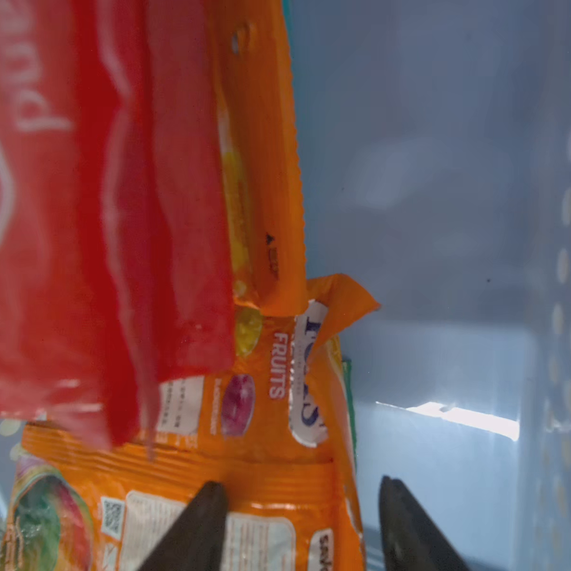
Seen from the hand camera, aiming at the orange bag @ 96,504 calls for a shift down.
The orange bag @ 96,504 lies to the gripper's left.
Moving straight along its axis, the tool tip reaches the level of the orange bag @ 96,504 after 0.3 inches.
